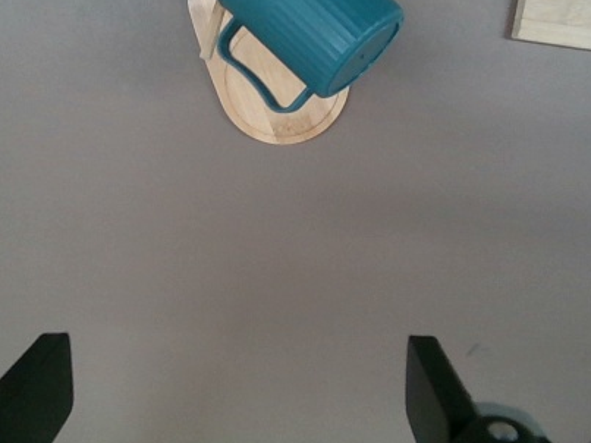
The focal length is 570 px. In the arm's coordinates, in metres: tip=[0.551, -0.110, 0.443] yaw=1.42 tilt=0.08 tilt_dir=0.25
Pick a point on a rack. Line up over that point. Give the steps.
Rack: at (299, 126)
Spot straight below the gripper: (251, 144)
Offset right in the picture ≈ 0.052 m
Offset up in the picture ≈ 0.019 m
Picture right, in the arm's axes = (cos(yaw), sin(yaw)) = (cos(1.42), sin(1.42)) = (0.150, 0.989)
Picture up, in the arm's axes = (-sin(yaw), cos(yaw)) = (-0.989, 0.150)
Move = offset right × picture right + offset up × picture up = 0.052 × (0.150, 0.989) + 0.019 × (-0.989, 0.150) = (-0.011, 0.054) m
Target = tip + move = (0.551, -0.110) + (-0.011, 0.054) = (0.540, -0.056) m
Length of the move = √((-0.011)² + 0.054²) = 0.055 m
Already lined up (within 0.02 m)? 0.055 ≥ 0.02, so no
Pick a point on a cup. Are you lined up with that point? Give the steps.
Cup: at (311, 9)
Spot straight below the gripper: (251, 144)
Offset right in the picture ≈ 0.042 m
Offset up in the picture ≈ 0.118 m
Picture right, in the arm's axes = (cos(yaw), sin(yaw)) = (cos(1.42), sin(1.42)) = (0.150, 0.989)
Picture up, in the arm's axes = (-sin(yaw), cos(yaw)) = (-0.989, 0.150)
Move = offset right × picture right + offset up × picture up = 0.042 × (0.150, 0.989) + 0.118 × (-0.989, 0.150) = (-0.110, 0.059) m
Target = tip + move = (0.551, -0.110) + (-0.110, 0.059) = (0.441, -0.051) m
Length of the move = √((-0.110)² + 0.059²) = 0.125 m
Lined up (within 0.02 m)? 0.125 ≥ 0.02, so no
